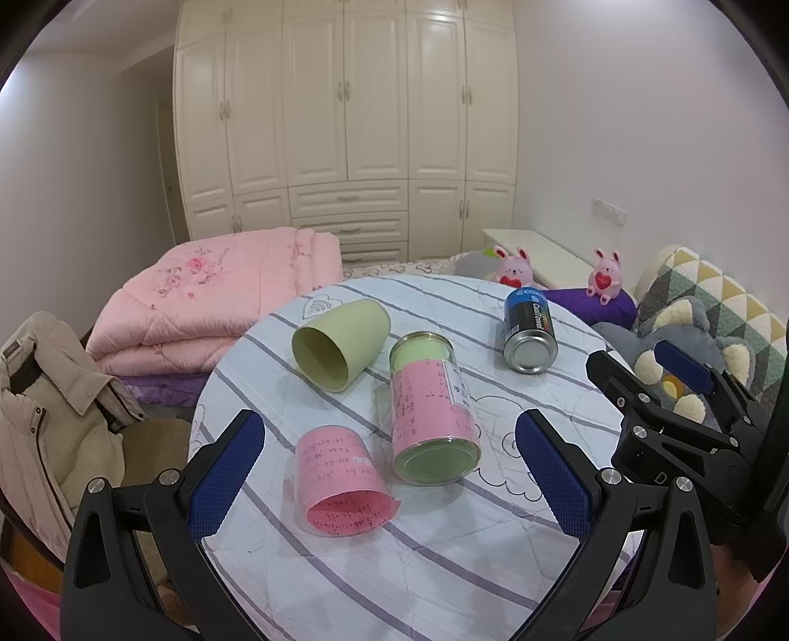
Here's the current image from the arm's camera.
Jaw opening for the pale green cup at column 338, row 343, in meters? Round it. Return JSON. Answer: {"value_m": 0.07}
What's the biggest dimension of the pale green cup at column 338, row 343, in meters? Round it. Return JSON. Answer: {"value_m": 0.12}
Compute the depth of the pink quilt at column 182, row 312 in camera coordinates. (in meters) Round it. Return JSON. Answer: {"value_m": 0.75}
So which is further, the paper cup at column 333, row 473 or the pale green cup at column 338, row 343? Return JSON. Answer: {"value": "pale green cup"}
